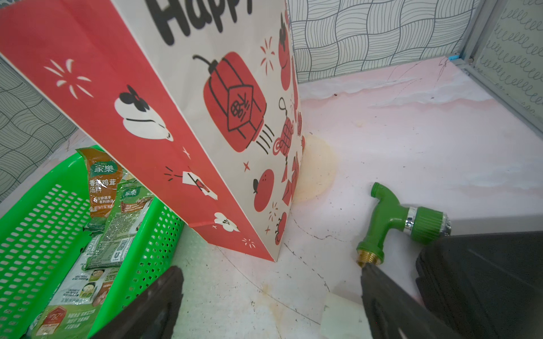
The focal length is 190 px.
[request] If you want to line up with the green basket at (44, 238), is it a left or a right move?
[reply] left
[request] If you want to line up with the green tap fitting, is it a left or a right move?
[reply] right
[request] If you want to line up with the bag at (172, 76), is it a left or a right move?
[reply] left
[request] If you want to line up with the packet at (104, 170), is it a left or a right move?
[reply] left
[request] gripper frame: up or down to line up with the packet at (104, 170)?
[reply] down
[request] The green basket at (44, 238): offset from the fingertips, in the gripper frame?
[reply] left: 14.0 inches, down: 5.5 inches, forward: 6.0 inches
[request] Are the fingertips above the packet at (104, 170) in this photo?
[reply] no
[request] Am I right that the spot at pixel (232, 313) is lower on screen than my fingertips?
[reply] yes
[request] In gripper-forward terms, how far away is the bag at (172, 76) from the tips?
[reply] 1.1 inches
